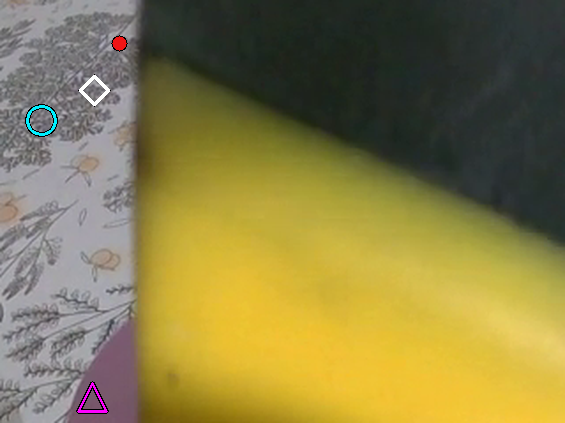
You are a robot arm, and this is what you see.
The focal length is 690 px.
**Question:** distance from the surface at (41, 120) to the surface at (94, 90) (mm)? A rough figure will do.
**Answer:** about 36 mm

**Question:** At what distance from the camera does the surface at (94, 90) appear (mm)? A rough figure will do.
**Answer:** about 394 mm

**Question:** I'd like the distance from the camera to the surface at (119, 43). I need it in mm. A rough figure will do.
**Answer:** about 430 mm

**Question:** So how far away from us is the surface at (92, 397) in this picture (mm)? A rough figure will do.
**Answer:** about 71 mm

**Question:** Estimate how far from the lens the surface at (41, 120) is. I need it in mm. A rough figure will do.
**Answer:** about 375 mm

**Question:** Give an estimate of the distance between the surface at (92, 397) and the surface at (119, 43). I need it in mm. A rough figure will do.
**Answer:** about 388 mm

